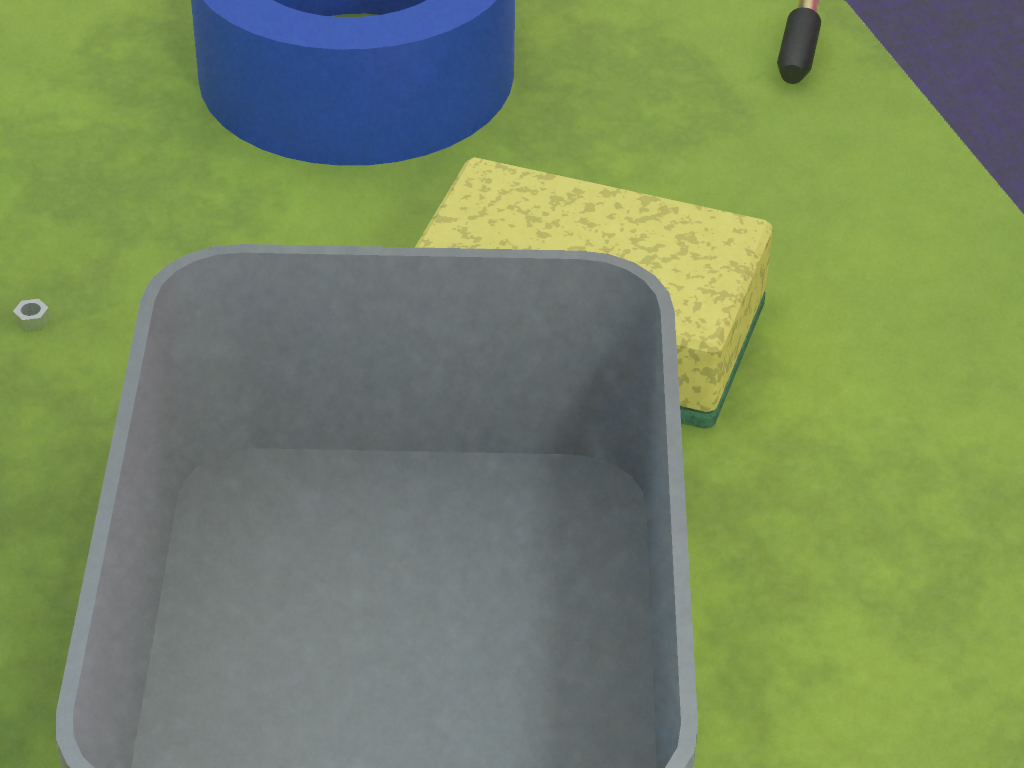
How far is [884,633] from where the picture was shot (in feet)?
2.15

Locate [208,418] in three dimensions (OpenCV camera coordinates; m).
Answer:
(-0.089, 0.010, 0.689)

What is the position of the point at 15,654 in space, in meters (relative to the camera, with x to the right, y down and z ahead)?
(-0.136, 0.074, 0.646)

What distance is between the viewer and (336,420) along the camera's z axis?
27.37 inches

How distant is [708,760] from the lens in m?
0.62

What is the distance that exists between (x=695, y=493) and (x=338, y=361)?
11.3 centimetres

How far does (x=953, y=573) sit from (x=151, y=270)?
0.28m

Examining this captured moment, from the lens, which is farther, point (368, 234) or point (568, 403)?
point (368, 234)

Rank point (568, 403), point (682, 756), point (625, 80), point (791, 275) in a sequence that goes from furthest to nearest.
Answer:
point (625, 80) > point (791, 275) > point (568, 403) > point (682, 756)

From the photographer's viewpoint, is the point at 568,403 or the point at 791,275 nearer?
the point at 568,403

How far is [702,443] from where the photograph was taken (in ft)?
2.34

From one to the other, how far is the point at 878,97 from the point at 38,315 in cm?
31.1

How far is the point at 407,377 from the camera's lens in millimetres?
683

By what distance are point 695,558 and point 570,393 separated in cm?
6.0

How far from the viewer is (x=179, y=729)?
0.62m

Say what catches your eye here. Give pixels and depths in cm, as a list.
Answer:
- nut [33,310]: 75.1 cm

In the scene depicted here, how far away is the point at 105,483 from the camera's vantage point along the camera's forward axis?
0.58 metres

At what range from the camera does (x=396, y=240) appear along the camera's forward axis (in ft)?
2.57
